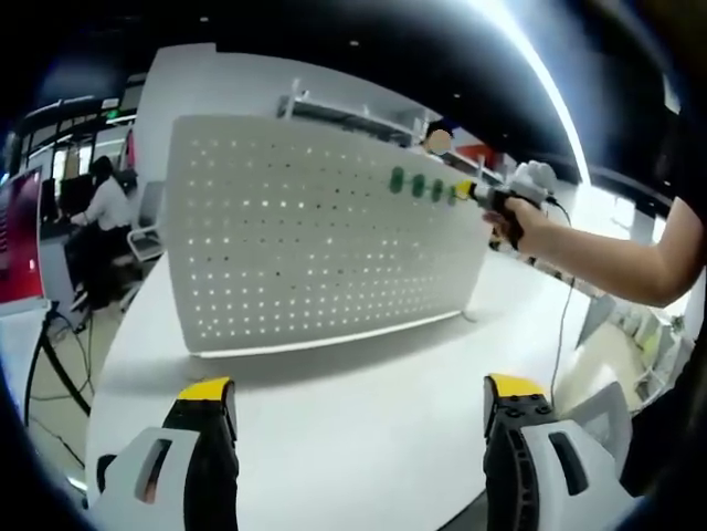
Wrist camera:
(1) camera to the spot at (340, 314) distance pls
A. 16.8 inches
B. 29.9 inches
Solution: A.
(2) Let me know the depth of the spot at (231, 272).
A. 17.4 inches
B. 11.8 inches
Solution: B.
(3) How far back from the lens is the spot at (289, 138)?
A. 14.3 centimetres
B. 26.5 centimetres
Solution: B.
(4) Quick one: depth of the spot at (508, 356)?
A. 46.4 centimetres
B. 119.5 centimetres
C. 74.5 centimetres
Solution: A.
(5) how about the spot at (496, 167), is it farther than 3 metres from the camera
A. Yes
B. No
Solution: A.
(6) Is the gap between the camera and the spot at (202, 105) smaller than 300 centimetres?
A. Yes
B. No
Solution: A.
